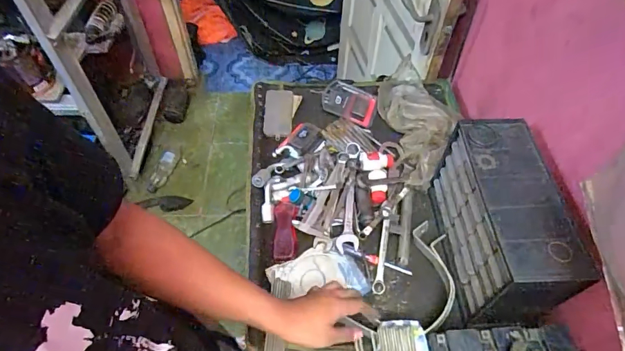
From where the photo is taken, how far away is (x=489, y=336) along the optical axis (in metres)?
0.591

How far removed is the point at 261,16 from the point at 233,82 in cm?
37.3

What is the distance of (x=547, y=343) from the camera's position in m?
0.586

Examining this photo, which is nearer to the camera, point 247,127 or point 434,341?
point 434,341

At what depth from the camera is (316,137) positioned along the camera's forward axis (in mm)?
922

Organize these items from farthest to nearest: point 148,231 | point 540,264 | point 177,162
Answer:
point 177,162
point 540,264
point 148,231

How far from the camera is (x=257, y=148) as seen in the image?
91.1 centimetres

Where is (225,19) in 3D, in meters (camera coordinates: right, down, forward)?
(-0.493, -0.885, 2.248)

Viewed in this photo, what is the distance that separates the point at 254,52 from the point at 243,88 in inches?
9.16

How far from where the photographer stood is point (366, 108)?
98.6 cm

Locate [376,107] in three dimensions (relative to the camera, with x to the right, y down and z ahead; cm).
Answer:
(15.9, -17.0, 98.6)

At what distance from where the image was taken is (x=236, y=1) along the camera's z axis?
6.672ft

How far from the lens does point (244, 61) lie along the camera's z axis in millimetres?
2283

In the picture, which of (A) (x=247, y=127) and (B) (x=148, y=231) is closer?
(B) (x=148, y=231)

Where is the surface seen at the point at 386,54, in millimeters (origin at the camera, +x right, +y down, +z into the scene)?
(296, -481, 1578)

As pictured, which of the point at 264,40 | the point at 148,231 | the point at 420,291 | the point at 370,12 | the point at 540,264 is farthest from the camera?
the point at 264,40

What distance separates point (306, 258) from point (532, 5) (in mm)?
625

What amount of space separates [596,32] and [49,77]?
135.1cm

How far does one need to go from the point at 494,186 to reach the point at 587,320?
23.1cm

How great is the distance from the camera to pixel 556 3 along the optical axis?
0.652 metres

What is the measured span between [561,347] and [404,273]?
261mm

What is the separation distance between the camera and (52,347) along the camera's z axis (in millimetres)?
231

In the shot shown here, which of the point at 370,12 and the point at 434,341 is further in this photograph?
the point at 370,12
